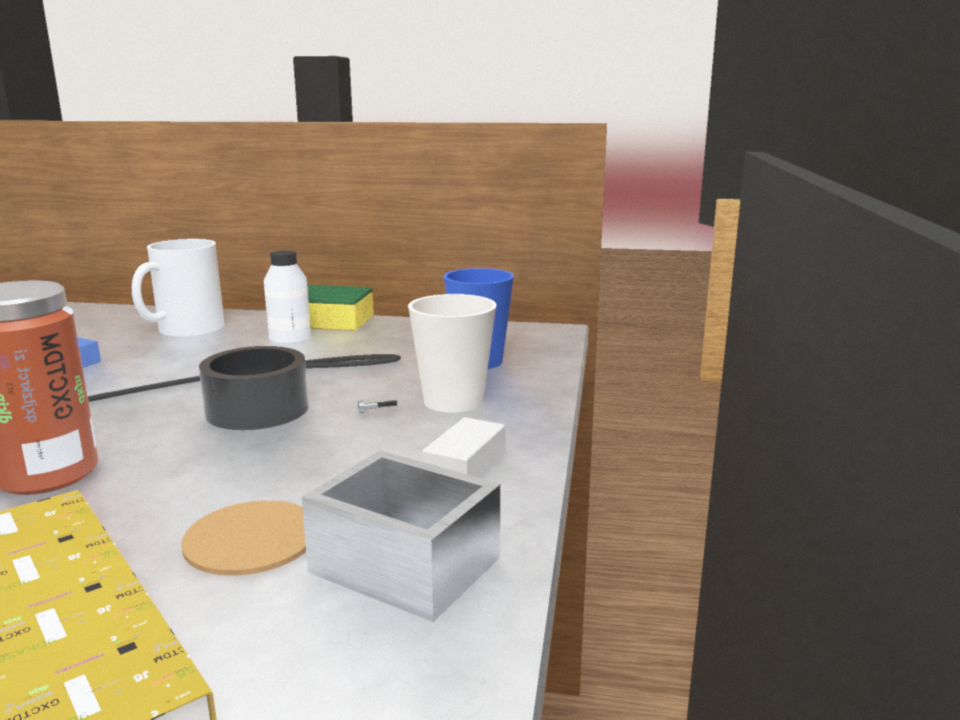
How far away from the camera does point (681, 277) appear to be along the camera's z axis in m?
4.228

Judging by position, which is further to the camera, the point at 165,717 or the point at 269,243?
the point at 269,243

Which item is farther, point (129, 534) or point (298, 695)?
point (129, 534)

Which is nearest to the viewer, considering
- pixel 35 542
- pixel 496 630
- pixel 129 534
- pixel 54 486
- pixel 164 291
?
pixel 496 630

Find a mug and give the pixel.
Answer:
(182, 287)

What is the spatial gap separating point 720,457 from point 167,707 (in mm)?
777

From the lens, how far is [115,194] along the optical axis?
45.34 inches

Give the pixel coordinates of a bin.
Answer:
(397, 547)

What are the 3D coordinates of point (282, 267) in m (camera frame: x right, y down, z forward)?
(-0.230, -0.108, 0.917)

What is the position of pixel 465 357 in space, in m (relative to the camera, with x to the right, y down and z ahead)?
(-0.013, -0.002, 0.709)

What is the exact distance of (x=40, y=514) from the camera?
507mm

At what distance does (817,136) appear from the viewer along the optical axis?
15.483 feet

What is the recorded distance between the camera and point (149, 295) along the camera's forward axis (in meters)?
1.195

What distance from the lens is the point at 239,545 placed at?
0.510 metres

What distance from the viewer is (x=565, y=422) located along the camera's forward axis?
70.8 centimetres

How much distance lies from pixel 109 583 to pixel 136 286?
55.9 cm

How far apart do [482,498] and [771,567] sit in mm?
333

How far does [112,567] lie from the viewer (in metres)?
0.450

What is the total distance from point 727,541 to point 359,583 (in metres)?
0.568
